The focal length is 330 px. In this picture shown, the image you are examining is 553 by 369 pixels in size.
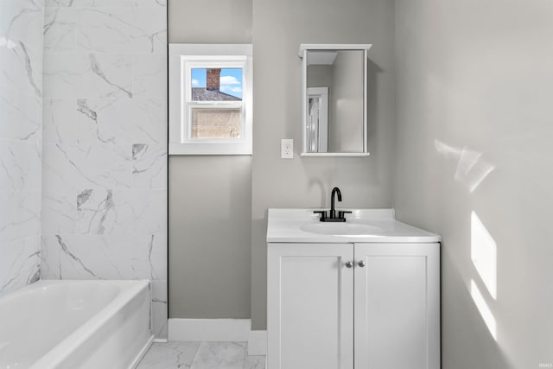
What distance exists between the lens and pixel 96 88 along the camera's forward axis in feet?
7.52

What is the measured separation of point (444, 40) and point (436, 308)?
1204 millimetres

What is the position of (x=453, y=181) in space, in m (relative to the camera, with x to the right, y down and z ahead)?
(0.76, -0.01, 1.41)

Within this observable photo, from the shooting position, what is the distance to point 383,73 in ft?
6.84

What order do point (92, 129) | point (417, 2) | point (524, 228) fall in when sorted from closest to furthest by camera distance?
point (524, 228) < point (417, 2) < point (92, 129)

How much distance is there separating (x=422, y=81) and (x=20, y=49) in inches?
94.8

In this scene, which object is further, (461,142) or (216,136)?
(216,136)

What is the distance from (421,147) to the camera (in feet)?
5.63

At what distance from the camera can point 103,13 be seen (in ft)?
7.52

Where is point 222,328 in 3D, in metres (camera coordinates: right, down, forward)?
(-0.38, 1.00, 2.30)

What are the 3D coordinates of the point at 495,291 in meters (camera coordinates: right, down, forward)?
(0.76, 0.37, 1.15)

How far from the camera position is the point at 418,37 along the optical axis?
5.70 feet

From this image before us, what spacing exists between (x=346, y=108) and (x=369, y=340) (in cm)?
127

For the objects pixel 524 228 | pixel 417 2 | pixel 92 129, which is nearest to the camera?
pixel 524 228

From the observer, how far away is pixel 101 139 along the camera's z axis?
2289 mm

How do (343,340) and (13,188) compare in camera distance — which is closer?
(343,340)

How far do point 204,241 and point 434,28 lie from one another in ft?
6.11

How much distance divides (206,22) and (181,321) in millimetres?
2084

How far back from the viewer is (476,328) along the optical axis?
125 cm

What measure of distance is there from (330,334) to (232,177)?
1237 millimetres

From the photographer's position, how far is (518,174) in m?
1.04

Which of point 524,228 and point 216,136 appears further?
point 216,136

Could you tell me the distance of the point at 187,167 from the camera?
7.59ft
